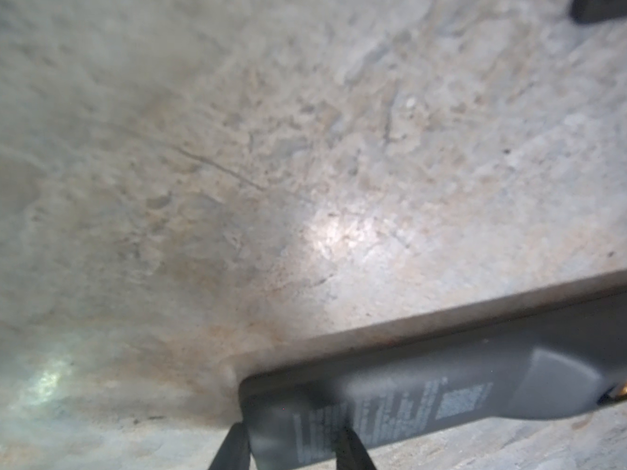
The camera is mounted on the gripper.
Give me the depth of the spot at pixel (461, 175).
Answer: Estimated at 7.0 cm.
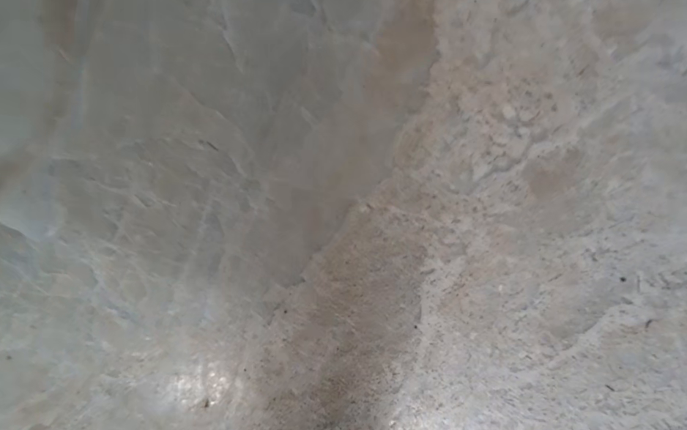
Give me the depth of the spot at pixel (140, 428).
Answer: Estimated at 13.9 cm.
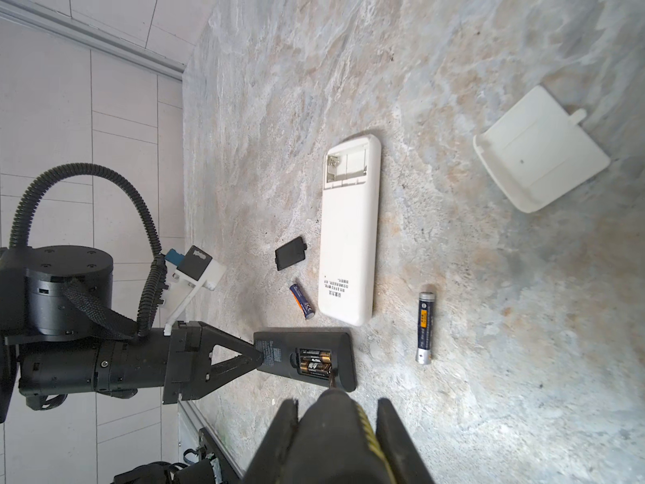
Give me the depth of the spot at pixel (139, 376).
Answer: Estimated at 25.6 cm.
